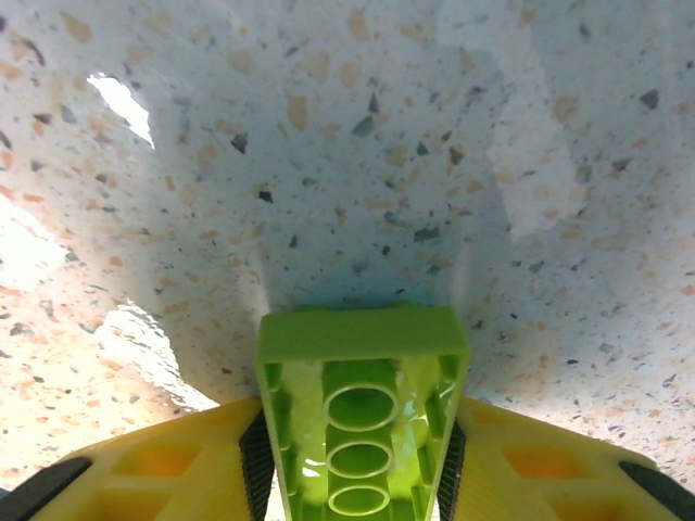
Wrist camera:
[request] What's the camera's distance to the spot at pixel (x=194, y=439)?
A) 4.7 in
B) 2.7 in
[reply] B) 2.7 in
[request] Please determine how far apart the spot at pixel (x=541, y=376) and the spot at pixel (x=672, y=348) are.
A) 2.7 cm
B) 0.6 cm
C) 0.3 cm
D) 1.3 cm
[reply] A) 2.7 cm
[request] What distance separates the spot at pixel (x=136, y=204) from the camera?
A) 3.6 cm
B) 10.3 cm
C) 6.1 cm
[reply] C) 6.1 cm
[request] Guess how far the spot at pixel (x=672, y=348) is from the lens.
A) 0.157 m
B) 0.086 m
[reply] B) 0.086 m
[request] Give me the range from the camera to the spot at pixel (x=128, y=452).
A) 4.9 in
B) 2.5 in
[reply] B) 2.5 in
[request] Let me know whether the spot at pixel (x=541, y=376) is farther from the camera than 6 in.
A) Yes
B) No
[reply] B) No
